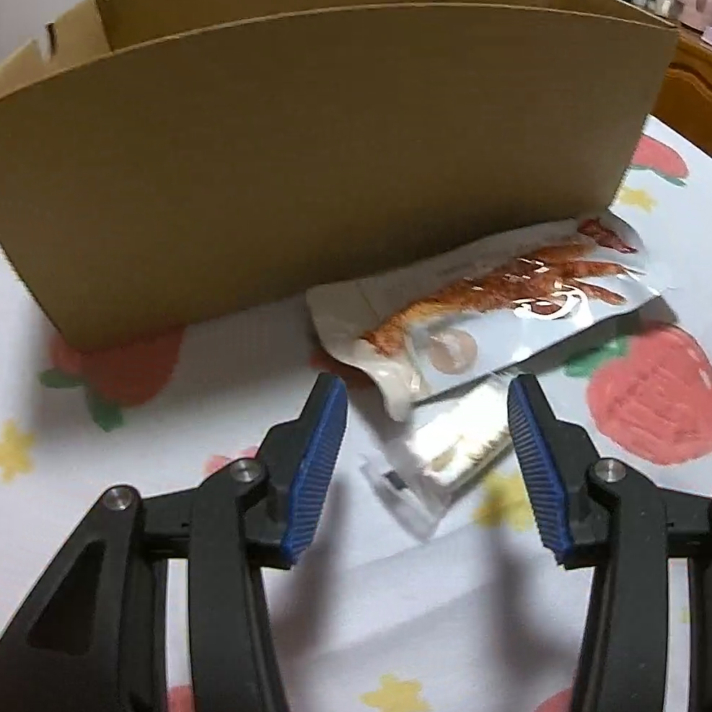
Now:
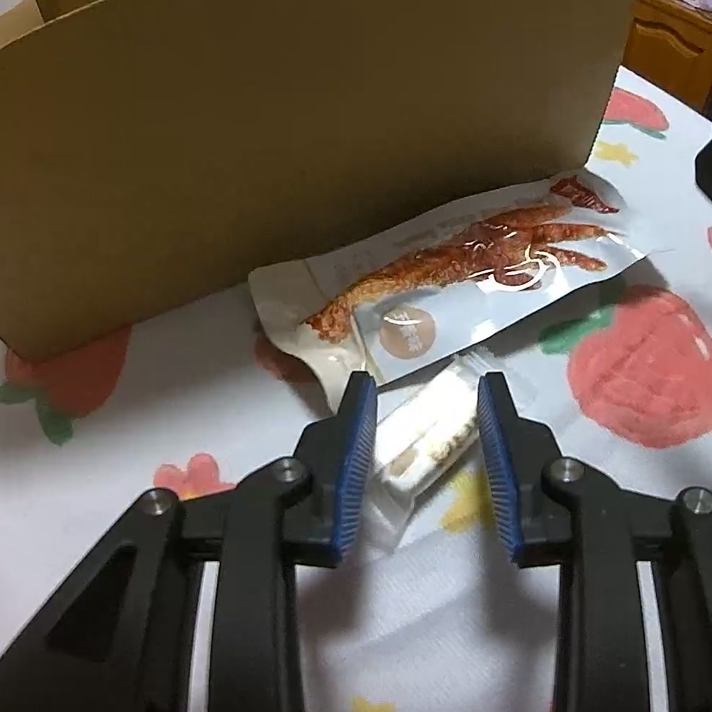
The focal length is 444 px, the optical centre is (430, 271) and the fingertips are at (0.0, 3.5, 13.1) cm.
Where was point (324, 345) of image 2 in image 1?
[379, 359]
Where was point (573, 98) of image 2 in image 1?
[604, 148]
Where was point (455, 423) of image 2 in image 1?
[491, 429]
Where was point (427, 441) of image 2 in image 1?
[465, 443]
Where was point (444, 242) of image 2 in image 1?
[485, 274]
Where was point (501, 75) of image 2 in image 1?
[542, 126]
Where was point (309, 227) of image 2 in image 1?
[358, 249]
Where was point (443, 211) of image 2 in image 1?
[482, 244]
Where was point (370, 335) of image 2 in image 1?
[420, 351]
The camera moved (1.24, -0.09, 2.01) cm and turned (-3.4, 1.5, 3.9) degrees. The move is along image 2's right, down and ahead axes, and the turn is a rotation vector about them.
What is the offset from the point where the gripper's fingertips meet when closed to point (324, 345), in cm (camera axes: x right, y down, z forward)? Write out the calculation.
Same point in image 1: (379, 359)
Lens distortion: small
With the camera's turn undone = (379, 359) rotated by (3.4, -1.5, -3.9) degrees = (373, 336)
Shift in x = 373 − 324 = 49 px
Pixels from centre = 373 − 430 = -57 px
Depth = (focal length × move right − pixels from centre × move ahead) / shift = (444 × 1.24 − (-57) × 2.01) / 49 = (550.56 − (-114.57)) / 49 = 665.13 / 49 = 13.6 cm
Right of the camera = (x − centre x) × depth / focal length = (324 − 430) × 13.6 / 444 = -3.2 cm
Down from the camera = (y − centre y) × depth / focal length = (345 − 271) × 13.6 / 444 = 2.3 cm
From the fingertips = (right, down, depth) − fingertips = (-3.2, 2.3, 13.6) − (0.0, 3.5, 13.1) = (-3.2, -1.2, 0.5) cm
Would the fingertips close on that exact spot? maybe
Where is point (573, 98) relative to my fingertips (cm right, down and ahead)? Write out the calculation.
Same point in image 1: (604, 148)
Lens distortion: too large to triangulate
Depth by eye ≈ 18.9 cm
Right of the camera ≈ 6.7 cm
Down from the camera ≈ -8.1 cm
From the fingertips = (right, down, depth) − fingertips = (6.7, -8.1, 18.9) − (0.0, 3.5, 13.1) = (6.7, -11.6, 5.8) cm
Would the fingertips close on that exact spot? no
